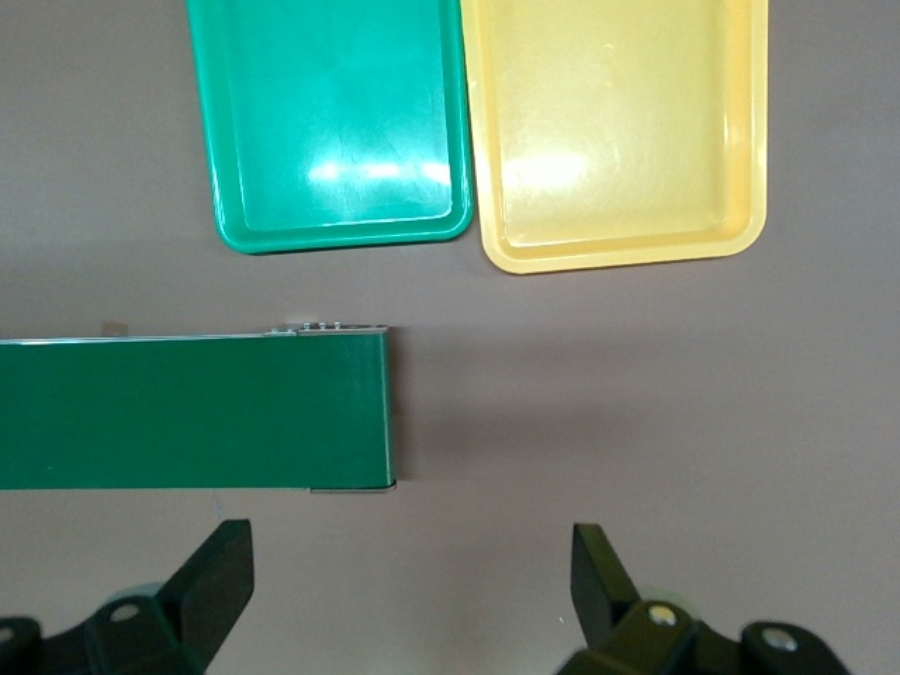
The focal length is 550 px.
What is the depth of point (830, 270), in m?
0.529
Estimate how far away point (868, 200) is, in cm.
51.6
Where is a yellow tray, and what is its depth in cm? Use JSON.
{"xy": [620, 108], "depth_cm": 51.5}
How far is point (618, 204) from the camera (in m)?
0.531
